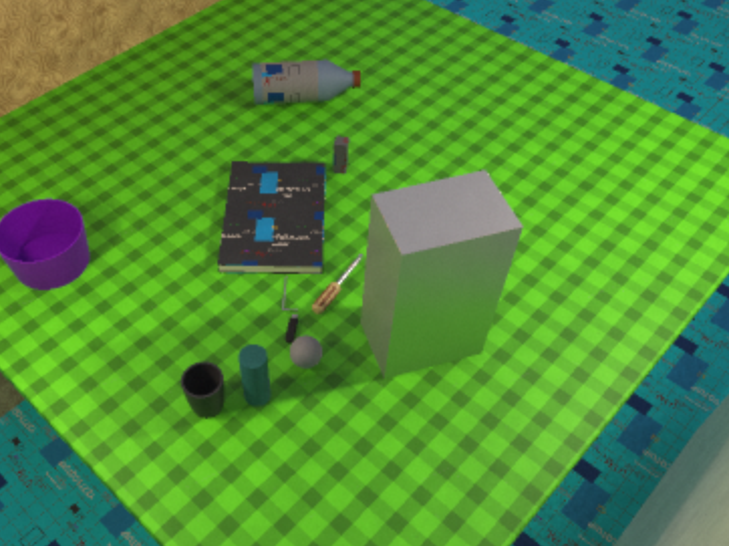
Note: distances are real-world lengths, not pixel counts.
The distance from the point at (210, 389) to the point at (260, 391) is 2.9 in.
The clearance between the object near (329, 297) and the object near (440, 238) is 2.0 in.
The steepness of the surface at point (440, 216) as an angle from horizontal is 0°.
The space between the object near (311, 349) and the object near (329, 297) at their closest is 2.2 in.
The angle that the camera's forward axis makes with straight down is 40°.
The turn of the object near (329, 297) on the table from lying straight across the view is 59°.
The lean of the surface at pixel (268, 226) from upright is 90°.
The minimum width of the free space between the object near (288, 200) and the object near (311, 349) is 5.1 in.
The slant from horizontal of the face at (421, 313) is 90°.
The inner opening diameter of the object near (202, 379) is 1.8 in.
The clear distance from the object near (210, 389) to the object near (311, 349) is 3.8 in.
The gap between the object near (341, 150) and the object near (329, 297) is 7.2 in.
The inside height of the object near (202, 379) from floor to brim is 2.3 in.
